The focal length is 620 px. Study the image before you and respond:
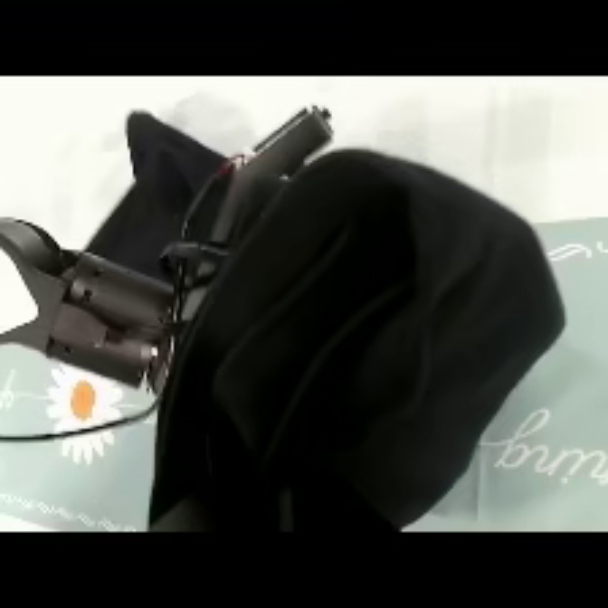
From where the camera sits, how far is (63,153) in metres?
0.680

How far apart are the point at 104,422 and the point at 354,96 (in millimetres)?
368

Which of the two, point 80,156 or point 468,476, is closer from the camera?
point 468,476

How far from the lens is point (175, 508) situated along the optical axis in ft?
0.463

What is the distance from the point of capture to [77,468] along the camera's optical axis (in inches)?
24.39

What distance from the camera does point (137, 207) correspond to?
0.564 metres

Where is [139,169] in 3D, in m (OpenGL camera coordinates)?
(-0.114, 0.154, -0.571)

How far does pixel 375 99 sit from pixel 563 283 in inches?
7.45

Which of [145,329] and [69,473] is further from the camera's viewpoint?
[69,473]

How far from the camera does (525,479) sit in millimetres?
369

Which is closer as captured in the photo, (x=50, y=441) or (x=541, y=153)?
(x=541, y=153)

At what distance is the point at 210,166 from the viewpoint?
0.516 m

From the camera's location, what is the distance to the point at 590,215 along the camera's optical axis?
35.7 cm

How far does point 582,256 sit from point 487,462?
134mm

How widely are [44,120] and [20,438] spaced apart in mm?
358

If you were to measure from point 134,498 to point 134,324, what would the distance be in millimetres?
246

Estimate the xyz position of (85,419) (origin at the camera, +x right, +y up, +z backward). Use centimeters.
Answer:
(-17.7, -8.1, -61.7)

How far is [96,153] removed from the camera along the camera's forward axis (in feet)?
2.112

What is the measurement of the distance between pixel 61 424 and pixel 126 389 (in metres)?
0.104

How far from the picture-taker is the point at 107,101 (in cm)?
64.2

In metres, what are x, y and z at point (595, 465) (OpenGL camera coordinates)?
(0.184, -0.071, -0.347)
